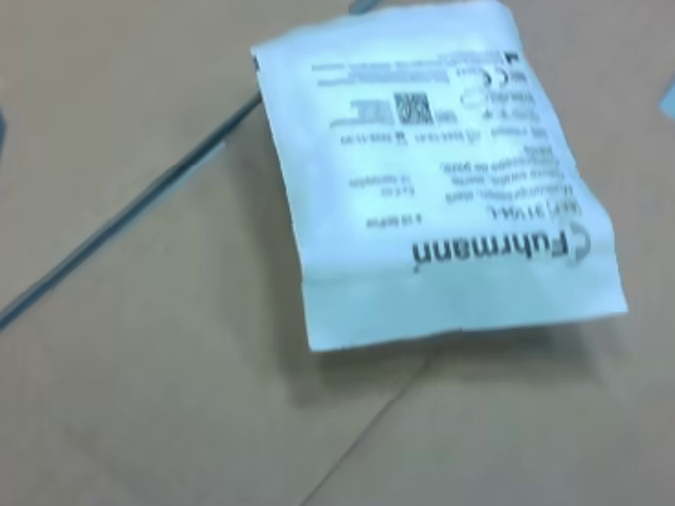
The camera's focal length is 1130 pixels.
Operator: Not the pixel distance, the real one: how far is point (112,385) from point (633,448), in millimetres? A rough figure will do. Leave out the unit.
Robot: 115
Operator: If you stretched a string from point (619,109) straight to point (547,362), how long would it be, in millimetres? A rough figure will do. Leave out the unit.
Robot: 85
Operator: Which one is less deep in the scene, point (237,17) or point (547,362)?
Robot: point (547,362)
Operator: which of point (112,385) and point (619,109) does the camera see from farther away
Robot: point (619,109)
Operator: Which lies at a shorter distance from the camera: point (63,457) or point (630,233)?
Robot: point (63,457)
